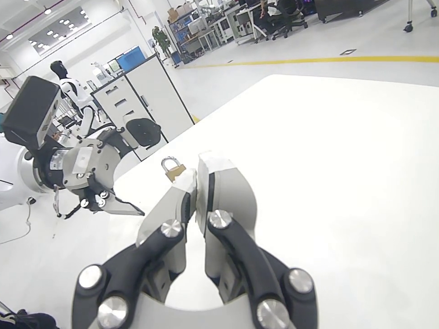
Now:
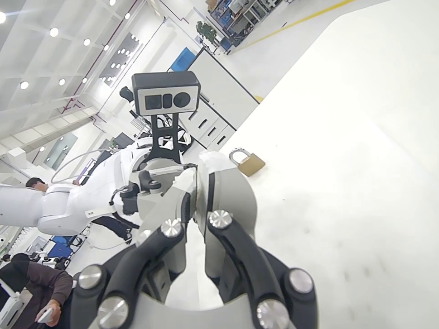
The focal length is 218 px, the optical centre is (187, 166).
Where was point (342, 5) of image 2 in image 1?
[274, 62]
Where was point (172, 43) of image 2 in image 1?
[124, 36]
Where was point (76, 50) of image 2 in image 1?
[11, 1]
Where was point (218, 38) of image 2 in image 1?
[170, 50]
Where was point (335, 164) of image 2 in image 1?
hidden
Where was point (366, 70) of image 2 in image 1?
[282, 122]
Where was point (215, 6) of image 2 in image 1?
[175, 19]
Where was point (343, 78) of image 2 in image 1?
[265, 123]
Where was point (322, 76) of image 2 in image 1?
[251, 116]
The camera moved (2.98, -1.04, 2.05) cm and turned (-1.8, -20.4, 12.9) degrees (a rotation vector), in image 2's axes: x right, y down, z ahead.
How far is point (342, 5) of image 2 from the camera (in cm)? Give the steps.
Same point in image 1: (274, 62)
Lens distortion: too large to triangulate
Estimated depth ≈ 231.9 cm
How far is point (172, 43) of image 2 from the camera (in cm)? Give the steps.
Same point in image 1: (124, 36)
Lens distortion: small
With the camera's turn undone = (124, 36) rotated by (1.8, 20.4, -12.9) degrees = (175, 43)
Disparity in x = 175 − 172 = 3 px, too small to triangulate
Estimated depth ≈ 602.7 cm
